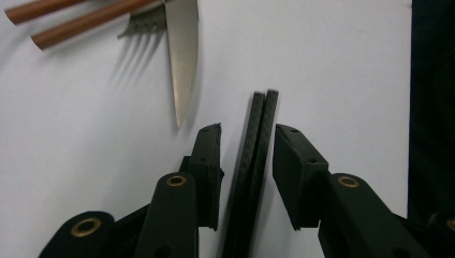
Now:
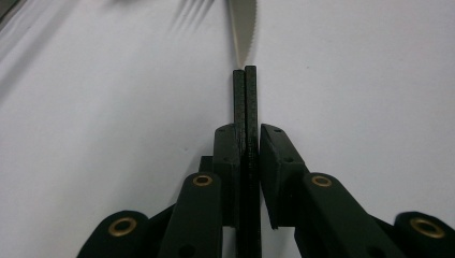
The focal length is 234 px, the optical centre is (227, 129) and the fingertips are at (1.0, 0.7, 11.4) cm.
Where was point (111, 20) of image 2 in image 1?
[47, 77]
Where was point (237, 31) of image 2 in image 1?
[177, 83]
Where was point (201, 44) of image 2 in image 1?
[142, 98]
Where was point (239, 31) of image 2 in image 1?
[179, 84]
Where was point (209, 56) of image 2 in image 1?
[151, 108]
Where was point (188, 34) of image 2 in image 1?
[129, 87]
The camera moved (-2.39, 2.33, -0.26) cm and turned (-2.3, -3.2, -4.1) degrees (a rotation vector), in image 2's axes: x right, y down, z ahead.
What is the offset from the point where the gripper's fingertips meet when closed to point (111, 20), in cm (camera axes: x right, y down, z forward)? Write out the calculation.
Match in image 1: (47, 77)
Lens distortion: small
Corrected for the turn = (47, 77) rotated by (2.3, 3.2, 4.1) degrees = (70, 57)
Parallax in x = 70 - 111 = -41 px
Pixels from centre = 70 - 227 = -157 px
Depth = (focal length × move right - pixels from centre × move ahead) / parallax = (234 × (-2.39) - (-157) × (-0.26)) / (-41) = (-559.26 - 40.82) / (-41) = -600.08 / (-41) = 14.6 cm
Right of the camera ≈ -7.4 cm
Down from the camera ≈ -6.8 cm
From the fingertips = (right, down, depth) - fingertips = (-7.4, -6.8, 14.6) - (1.0, 0.7, 11.4) = (-8.4, -7.5, 3.2) cm
Would the fingertips close on that exact spot? no
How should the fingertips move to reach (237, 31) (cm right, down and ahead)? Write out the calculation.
Match in image 1: (177, 83)
Lens distortion: small
Corrected for the turn = (177, 83) rotated by (2.3, 3.2, 4.1) degrees = (194, 71)
Parallax in x = 194 - 237 = -43 px
Pixels from centre = 194 - 227 = -33 px
Depth = (focal length × move right - pixels from centre × move ahead) / parallax = (234 × (-2.39) - (-33) × (-0.26)) / (-43) = (-559.26 - 8.58) / (-43) = -567.84 / (-43) = 13.2 cm
Right of the camera = (x - centre x) × depth / focal length = (237 - 227) × 13.2 / 234 = 0.6 cm
Down from the camera = (y - centre y) × depth / focal length = (31 - 129) × 13.2 / 234 = -5.5 cm
From the fingertips = (right, down, depth) - fingertips = (0.6, -5.5, 13.2) - (1.0, 0.7, 11.4) = (-0.4, -6.2, 1.8) cm
Would the fingertips close on that exact spot? no
